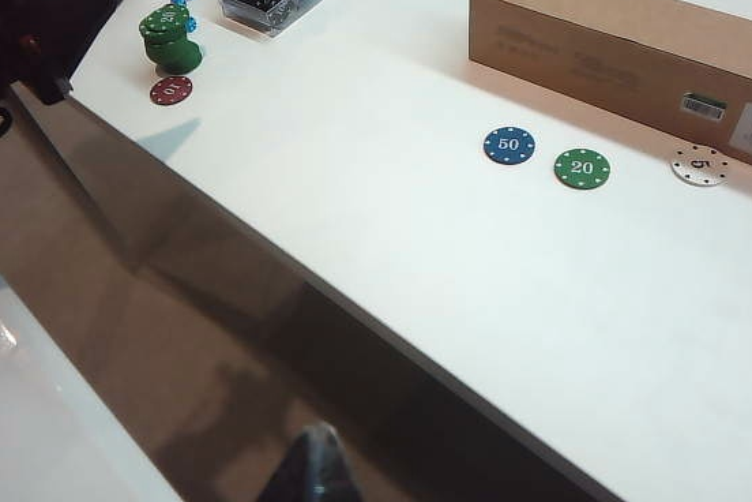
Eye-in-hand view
What's the depth of the white chip @ (700, 167) in this frame (cm)?

43.9 cm

Tell me which way, left or right, the TCP should go for the green chip @ (582, 169).

right

Is the rectangular box @ (640, 48) rightward of where the gripper currently is?

yes

What's the depth to the green chip @ (582, 169) (cm)?

45.1 cm

Give the depth of the blue chip @ (508, 143) relative to the camera. [cm]

47.7 cm

My fingers vs the blue chip @ (508, 143): how far apart, left to right (cm)?

right by 10.4 cm

